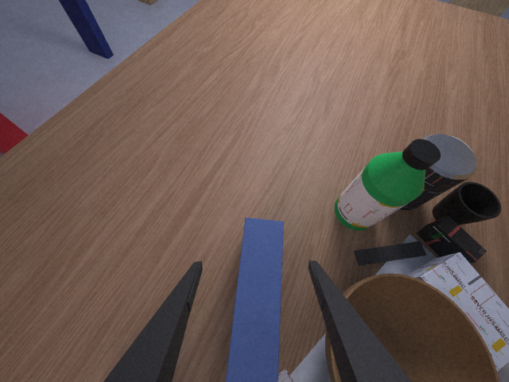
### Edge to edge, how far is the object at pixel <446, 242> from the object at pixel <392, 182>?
roughly 0.066 metres

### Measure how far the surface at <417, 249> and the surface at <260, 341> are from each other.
roughly 0.278 metres

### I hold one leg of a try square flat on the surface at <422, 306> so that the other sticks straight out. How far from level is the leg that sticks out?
roughly 30 degrees

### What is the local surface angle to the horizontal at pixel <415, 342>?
roughly 34 degrees

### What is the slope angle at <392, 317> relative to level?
roughly 32 degrees

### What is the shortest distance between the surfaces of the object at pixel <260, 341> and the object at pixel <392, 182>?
roughly 0.106 metres

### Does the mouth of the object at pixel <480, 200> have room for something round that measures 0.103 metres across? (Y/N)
N

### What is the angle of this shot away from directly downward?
roughly 27 degrees

